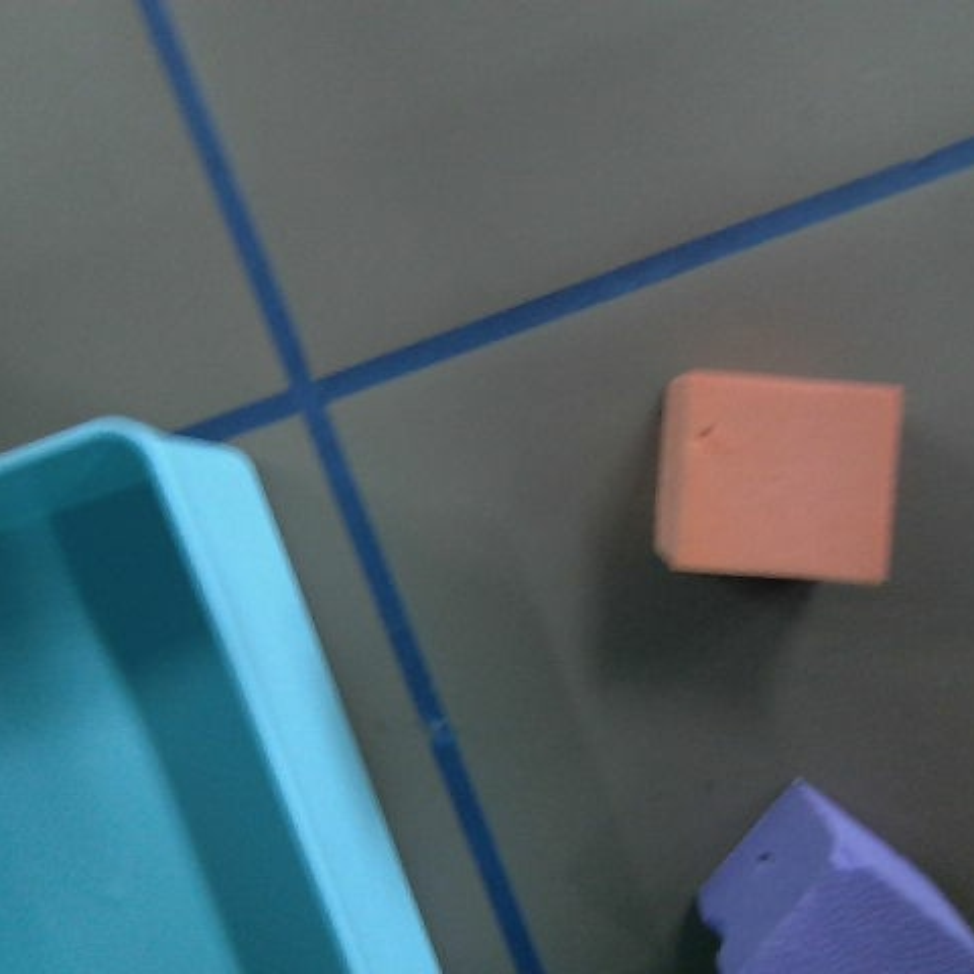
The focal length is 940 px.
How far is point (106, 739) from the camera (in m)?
0.366
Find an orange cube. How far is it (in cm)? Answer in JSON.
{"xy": [778, 467], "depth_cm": 28.6}
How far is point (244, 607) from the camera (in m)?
0.283
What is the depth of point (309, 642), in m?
0.348
